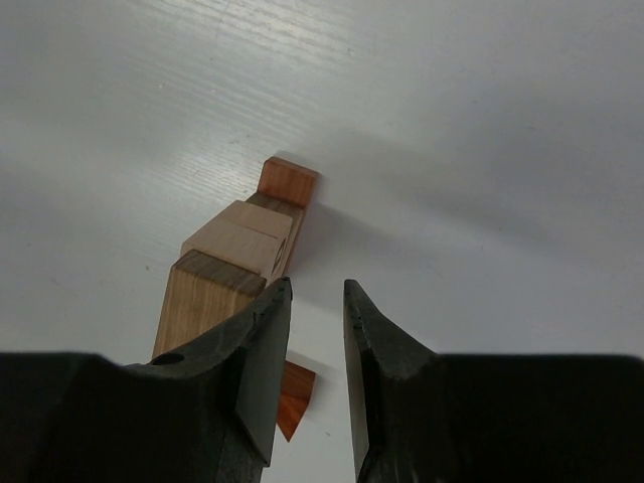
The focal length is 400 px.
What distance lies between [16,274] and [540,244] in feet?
1.175

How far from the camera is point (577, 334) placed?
0.817 ft

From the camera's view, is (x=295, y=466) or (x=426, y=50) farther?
(x=295, y=466)

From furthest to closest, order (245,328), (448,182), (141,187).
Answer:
(141,187) > (448,182) > (245,328)

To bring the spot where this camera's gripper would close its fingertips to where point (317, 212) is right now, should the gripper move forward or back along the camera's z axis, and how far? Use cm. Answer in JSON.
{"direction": "forward", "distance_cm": 9.1}

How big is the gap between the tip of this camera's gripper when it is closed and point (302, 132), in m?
0.109

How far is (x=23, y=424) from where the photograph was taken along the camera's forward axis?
0.100 ft

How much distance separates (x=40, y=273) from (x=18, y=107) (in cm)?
11.6

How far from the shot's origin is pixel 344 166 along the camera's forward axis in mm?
228

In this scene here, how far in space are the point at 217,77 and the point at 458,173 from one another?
144 mm

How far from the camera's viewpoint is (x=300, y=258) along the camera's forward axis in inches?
9.97

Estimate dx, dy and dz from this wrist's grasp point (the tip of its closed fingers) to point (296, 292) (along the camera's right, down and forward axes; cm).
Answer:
(-1.7, 1.7, 11.4)

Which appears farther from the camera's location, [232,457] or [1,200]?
[1,200]

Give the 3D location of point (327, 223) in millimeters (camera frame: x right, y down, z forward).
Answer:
(-2, -9, 243)

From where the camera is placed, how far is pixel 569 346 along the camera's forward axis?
253mm

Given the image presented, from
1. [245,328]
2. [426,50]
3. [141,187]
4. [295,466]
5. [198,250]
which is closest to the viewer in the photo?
[245,328]

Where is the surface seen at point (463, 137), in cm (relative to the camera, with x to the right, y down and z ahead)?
(7.2, -5.5, 21.4)

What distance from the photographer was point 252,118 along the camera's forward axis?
22.4 cm

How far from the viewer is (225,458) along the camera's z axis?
70 millimetres

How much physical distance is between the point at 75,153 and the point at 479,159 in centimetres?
24.3

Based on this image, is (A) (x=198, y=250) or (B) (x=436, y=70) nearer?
(A) (x=198, y=250)

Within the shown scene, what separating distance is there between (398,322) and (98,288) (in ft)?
0.703

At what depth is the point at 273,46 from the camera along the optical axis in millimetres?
209

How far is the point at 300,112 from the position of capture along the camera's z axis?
22.0 cm

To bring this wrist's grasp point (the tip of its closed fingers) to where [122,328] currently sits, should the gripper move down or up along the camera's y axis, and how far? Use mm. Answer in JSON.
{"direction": "down", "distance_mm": 48}

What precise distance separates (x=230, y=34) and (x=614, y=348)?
0.297 m

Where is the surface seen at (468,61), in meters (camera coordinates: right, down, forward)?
(0.071, -0.091, 0.201)
